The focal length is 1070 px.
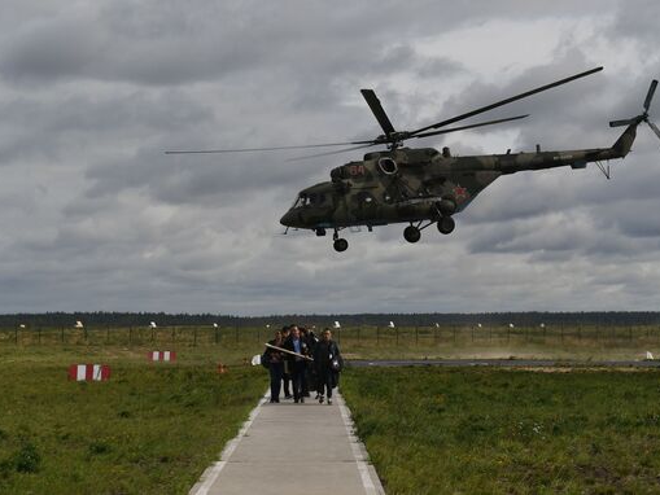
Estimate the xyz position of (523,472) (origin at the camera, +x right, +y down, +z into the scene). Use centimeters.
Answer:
(291, 338, 1613)

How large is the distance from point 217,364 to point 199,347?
25.9 m

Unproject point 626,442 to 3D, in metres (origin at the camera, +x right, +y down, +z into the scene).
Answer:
(5.43, 3.57, 19.59)

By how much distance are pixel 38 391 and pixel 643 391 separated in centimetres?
1801

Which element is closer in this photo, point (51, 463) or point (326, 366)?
point (51, 463)

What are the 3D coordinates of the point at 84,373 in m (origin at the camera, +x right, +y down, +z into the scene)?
(-8.64, 4.46, 37.93)

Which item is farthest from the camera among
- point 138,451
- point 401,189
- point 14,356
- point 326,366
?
point 14,356

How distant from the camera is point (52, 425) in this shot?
887 inches

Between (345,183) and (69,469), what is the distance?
1908 cm

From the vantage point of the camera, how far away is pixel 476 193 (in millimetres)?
34297

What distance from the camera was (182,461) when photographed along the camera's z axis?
54.3 feet

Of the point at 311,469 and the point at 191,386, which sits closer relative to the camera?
the point at 311,469

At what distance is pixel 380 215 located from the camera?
33704 millimetres

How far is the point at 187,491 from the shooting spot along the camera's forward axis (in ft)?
43.3

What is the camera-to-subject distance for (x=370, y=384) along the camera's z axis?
34020 millimetres

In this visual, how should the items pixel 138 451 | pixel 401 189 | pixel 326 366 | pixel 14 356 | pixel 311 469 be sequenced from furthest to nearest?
pixel 14 356 > pixel 401 189 > pixel 326 366 > pixel 138 451 > pixel 311 469

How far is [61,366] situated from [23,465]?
35992 mm

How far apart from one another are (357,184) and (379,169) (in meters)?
0.86

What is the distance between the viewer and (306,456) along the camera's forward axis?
1618 centimetres

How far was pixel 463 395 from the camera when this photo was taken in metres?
29.6

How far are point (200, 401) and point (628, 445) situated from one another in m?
12.2

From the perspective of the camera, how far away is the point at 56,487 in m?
14.5

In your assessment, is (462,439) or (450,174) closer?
(462,439)
